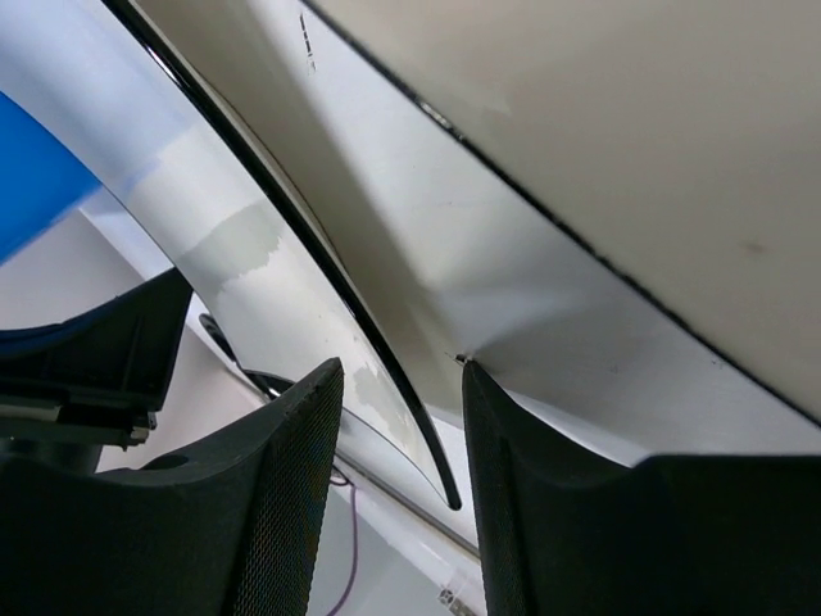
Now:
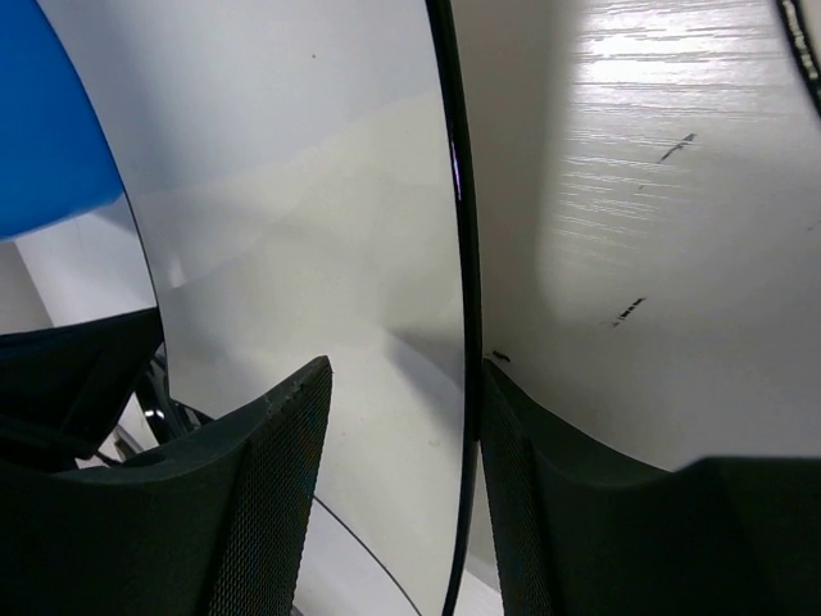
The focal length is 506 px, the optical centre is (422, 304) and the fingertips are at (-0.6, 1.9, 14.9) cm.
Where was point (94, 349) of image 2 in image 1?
[135, 315]
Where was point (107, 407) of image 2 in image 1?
[160, 363]
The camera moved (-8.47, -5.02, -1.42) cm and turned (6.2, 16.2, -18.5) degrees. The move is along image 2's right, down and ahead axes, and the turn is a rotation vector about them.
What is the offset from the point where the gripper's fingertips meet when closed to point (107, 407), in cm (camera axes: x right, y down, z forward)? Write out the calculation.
Same point in image 1: (160, 363)
Lens distortion: small
Corrected for the turn = (160, 363) rotated by (-6.2, -16.2, 18.5) degrees = (-79, 304)
Disparity in x = -79 - 107 = -186 px
Pixels from centre = -79 - 422 = -501 px
Depth = (focal length * move right - pixels from centre * move ahead) / disparity = (506 * (-8.47) - (-501) * (-1.42)) / (-186) = (-4285.82 - 711.42) / (-186) = -4997.24 / (-186) = 26.9 cm
Right of the camera: about -17.0 cm
Down from the camera: about 5.6 cm
From the fingertips = (right, down, depth) - fingertips = (-17.0, 5.6, 26.9) - (-0.6, 1.9, 14.9) = (-16.4, 3.7, 12.0) cm
Would the fingertips close on that exact spot? no
